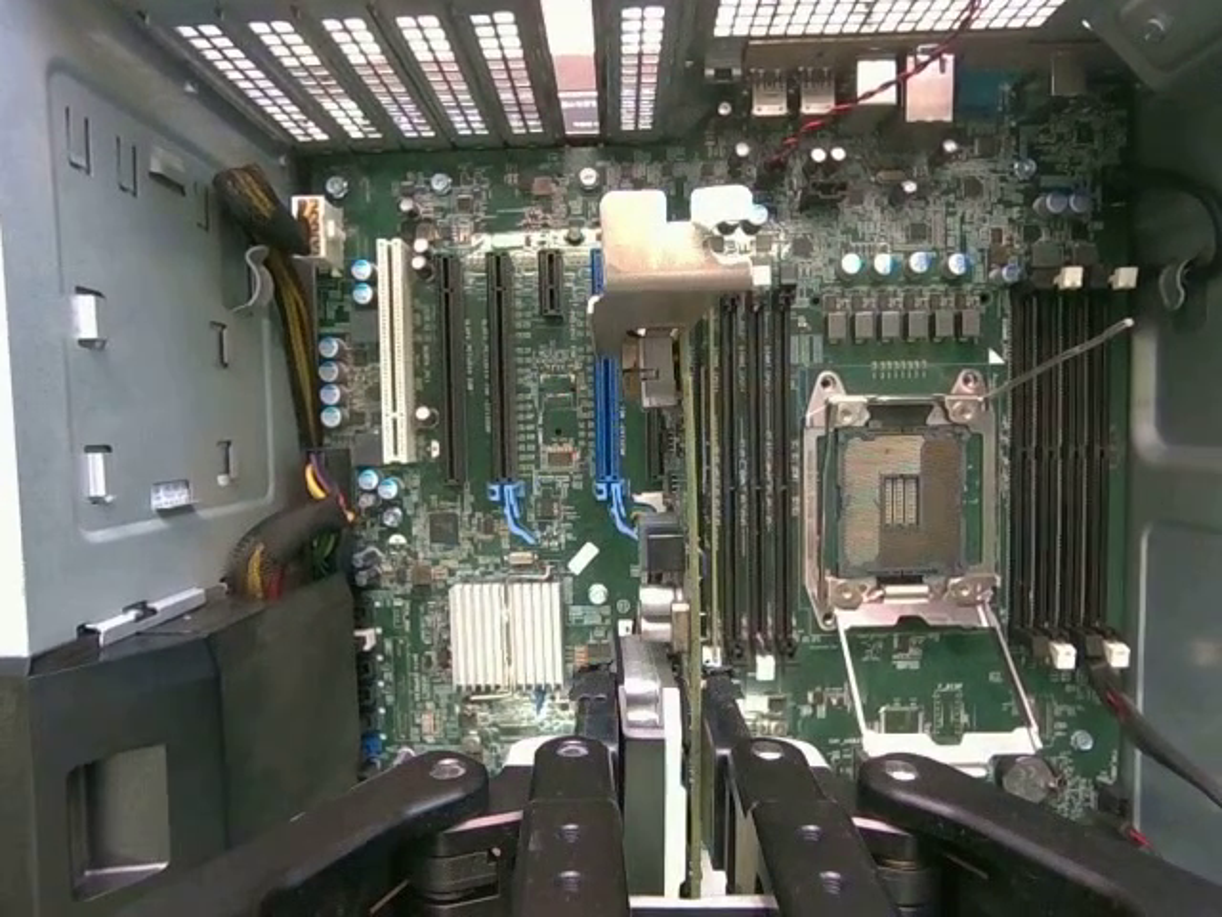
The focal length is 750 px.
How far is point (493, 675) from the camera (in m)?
0.296
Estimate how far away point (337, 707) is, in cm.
26.3
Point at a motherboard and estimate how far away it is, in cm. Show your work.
Location: (930, 258)
Edges: (350, 449), (1123, 449)
Apparent size = 1123 - 350 = 773 px
Real size ~ 30.6 cm
Distance from the camera = focal length * real size / apparent size = 750 * 30.6 / 773 = 29.7 cm
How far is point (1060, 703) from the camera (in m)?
0.301
